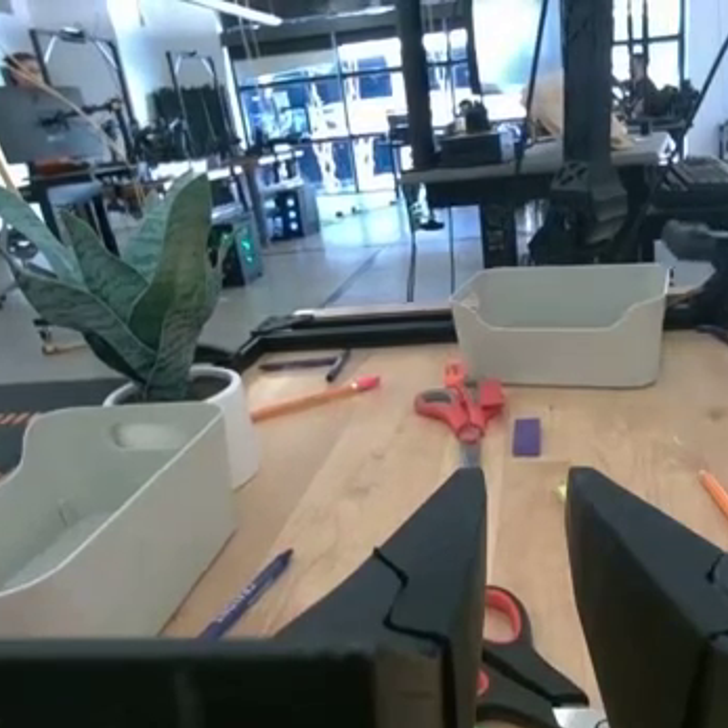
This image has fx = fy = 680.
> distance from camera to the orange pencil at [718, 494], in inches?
16.5
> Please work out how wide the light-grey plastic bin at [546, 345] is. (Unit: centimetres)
17.4
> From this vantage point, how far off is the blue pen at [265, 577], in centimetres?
38.8
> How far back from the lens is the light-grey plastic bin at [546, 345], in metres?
0.579
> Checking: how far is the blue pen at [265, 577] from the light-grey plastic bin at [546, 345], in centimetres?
30.2
